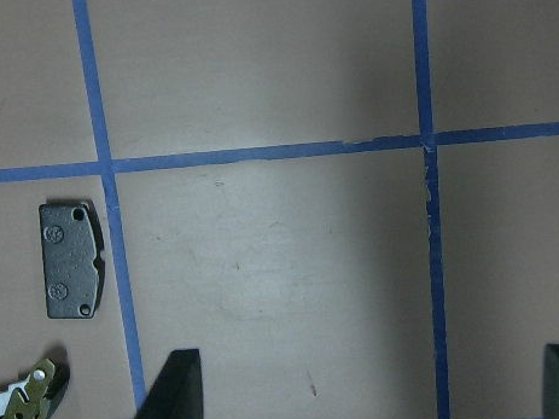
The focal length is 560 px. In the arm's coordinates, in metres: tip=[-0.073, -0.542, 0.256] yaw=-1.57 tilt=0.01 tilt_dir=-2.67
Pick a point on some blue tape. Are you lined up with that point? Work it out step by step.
Blue tape: pixel (117, 237)
Spot straight below the gripper: (342, 191)
Gap right in the image ≈ -0.172 m
Gap up in the image ≈ -0.033 m
Image right, in the arm's axes = (cos(yaw), sin(yaw)) = (cos(-1.57), sin(-1.57)) = (0.001, -1.000)
Image up, in the arm's axes = (-sin(yaw), cos(yaw)) = (1.000, 0.001)
Move = gap right × image right + gap up × image up = -0.172 × (0.001, -1.000) + (-0.033) × (1.000, 0.001) = (-0.033, 0.172) m
New position = tip + move = (-0.073, -0.542) + (-0.033, 0.172) = (-0.106, -0.370) m
Length of the move = √((-0.033)² + 0.172²) = 0.175 m
Lined up (within 0.02 m)? 0.175 ≥ 0.02, so no
